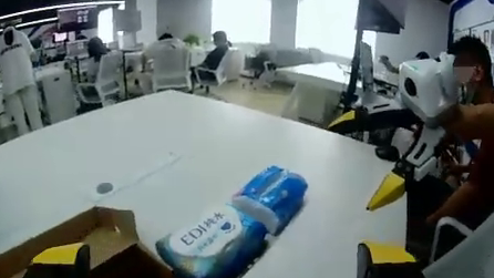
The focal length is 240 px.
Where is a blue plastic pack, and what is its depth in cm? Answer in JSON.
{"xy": [273, 196], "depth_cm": 39.5}
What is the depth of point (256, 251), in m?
0.341
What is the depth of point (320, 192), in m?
0.493
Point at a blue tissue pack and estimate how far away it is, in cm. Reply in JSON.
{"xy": [212, 251], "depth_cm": 27.6}
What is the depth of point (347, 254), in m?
0.332
